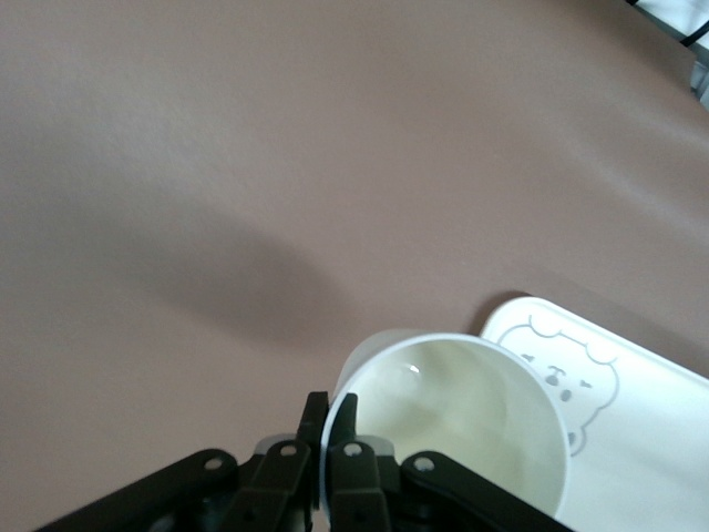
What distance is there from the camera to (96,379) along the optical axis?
0.311 metres

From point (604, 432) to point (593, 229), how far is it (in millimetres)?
157

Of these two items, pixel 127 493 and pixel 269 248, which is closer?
pixel 127 493

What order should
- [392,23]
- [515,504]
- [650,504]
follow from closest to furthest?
[515,504], [392,23], [650,504]

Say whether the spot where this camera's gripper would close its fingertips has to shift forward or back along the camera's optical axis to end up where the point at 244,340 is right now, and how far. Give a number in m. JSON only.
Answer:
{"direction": "forward", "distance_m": 0.150}

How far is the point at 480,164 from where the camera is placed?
0.315m

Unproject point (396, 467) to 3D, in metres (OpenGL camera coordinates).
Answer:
(0.010, -0.053, -0.116)

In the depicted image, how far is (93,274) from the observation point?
30.6cm

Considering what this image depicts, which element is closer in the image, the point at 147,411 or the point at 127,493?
the point at 127,493

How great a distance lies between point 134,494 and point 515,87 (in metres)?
0.330

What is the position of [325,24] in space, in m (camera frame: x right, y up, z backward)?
(-0.023, 0.175, -0.304)

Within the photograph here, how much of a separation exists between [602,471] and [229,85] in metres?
0.403

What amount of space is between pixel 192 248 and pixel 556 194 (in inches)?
10.67

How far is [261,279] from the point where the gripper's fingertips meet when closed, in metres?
0.169

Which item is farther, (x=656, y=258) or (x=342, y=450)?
(x=656, y=258)

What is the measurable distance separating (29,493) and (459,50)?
450mm

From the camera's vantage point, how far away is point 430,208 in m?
0.315

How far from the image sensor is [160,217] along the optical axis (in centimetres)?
30.6

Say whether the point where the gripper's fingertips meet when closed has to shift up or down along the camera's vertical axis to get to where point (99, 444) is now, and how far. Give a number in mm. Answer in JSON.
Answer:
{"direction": "down", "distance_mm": 66}

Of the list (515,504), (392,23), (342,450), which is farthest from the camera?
(392,23)

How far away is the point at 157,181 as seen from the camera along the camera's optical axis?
0.305 m

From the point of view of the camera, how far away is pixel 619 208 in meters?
0.322

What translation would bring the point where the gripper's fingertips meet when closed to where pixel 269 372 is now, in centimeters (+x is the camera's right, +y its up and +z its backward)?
(-5.5, -1.3, -15.2)

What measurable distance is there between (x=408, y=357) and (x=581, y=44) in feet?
0.887

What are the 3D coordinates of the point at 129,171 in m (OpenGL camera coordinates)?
(-0.163, 0.071, -0.304)

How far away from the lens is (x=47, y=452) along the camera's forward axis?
1.022 feet

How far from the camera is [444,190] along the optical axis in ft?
1.034
